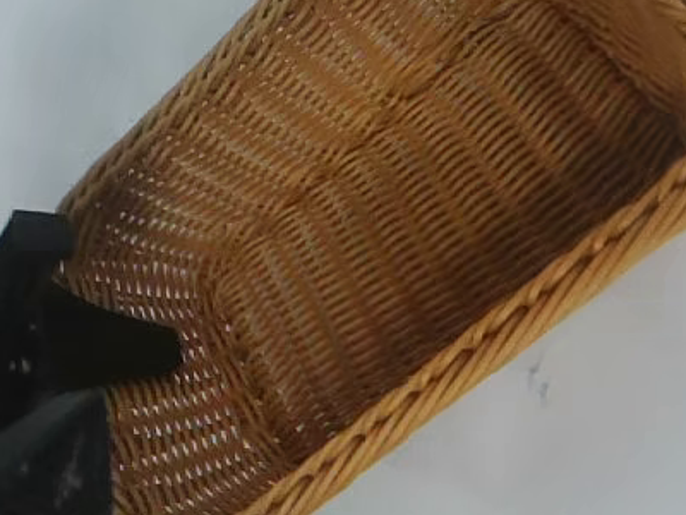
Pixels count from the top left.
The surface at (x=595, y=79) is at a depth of 0.36 meters.
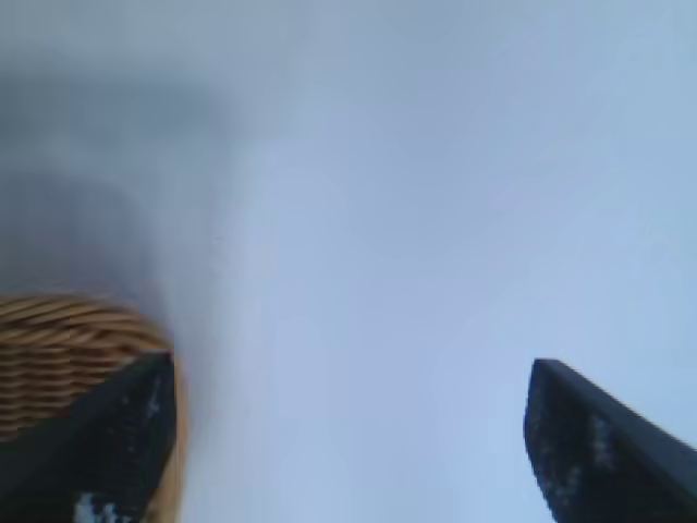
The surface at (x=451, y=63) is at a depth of 0.29 meters.
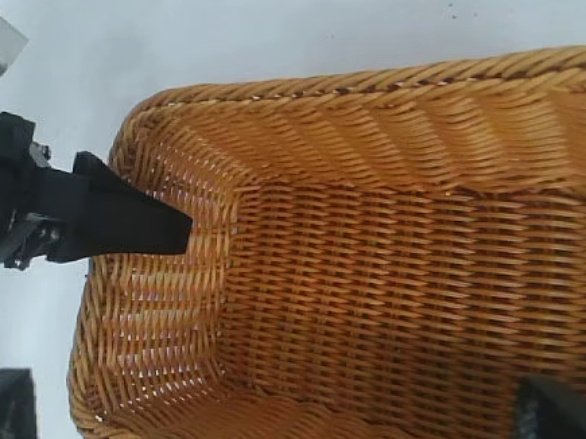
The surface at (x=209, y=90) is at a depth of 0.35 meters.
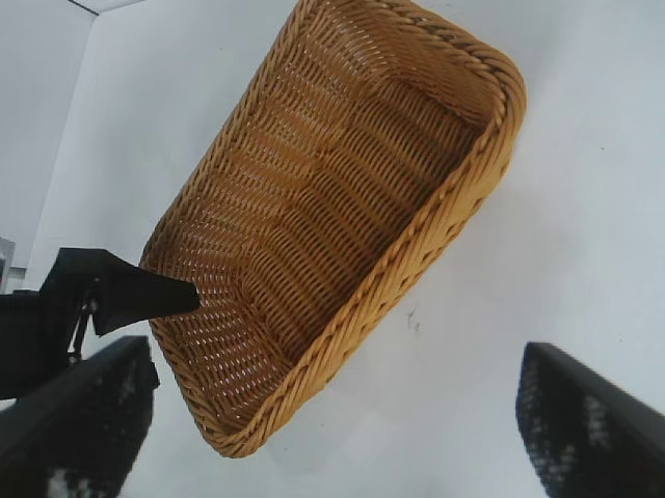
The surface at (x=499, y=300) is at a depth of 0.33 meters.
